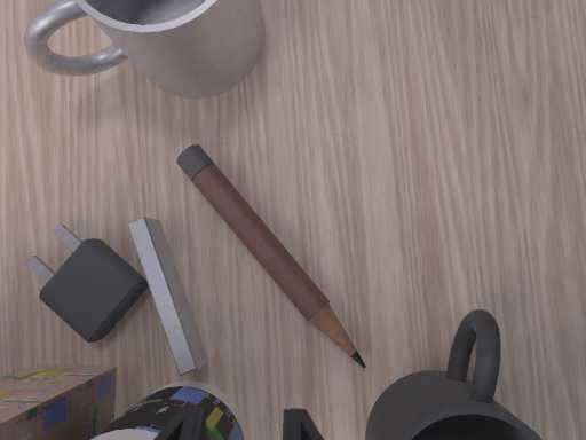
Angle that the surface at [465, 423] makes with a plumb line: 90°
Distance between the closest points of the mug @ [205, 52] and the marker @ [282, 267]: 2.8 centimeters
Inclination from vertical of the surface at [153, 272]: 90°
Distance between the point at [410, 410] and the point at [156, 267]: 13.8 centimeters
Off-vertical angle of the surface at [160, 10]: 90°
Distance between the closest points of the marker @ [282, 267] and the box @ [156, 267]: 2.8 centimeters
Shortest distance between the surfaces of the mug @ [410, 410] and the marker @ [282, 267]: 1.6 centimeters
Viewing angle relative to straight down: 5°
